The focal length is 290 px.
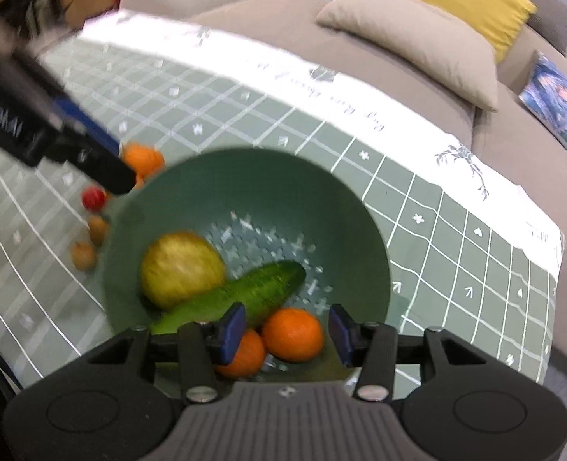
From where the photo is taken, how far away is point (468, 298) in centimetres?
27.7

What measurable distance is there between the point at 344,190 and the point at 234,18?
60.0cm

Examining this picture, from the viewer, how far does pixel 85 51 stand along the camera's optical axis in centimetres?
43.9

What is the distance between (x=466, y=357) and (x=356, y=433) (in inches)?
1.88

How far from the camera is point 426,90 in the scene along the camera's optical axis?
48.6 centimetres

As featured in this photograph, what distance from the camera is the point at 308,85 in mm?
425

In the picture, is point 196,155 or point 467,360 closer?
point 467,360

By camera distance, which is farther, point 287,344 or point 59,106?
point 287,344

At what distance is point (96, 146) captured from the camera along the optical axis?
0.364 ft

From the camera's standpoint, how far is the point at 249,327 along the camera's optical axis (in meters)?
0.191

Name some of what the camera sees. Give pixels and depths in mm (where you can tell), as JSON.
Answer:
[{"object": "cucumber", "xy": [245, 297]}, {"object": "green bowl", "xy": [370, 227], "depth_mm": 211}, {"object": "sofa", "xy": [292, 29], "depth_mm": 533}, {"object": "yellow pear", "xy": [181, 268], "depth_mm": 192}, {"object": "small red fruit", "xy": [93, 198], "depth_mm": 254}]

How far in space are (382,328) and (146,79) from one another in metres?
0.481

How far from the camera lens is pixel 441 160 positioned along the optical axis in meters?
0.384

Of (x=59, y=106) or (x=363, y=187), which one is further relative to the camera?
(x=363, y=187)

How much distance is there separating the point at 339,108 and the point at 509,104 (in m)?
0.574

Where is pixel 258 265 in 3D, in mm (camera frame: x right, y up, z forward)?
(-23, -32, 266)

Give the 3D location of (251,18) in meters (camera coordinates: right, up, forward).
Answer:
(-0.077, 0.506, 0.557)

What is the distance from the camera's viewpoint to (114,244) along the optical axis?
17.7 centimetres
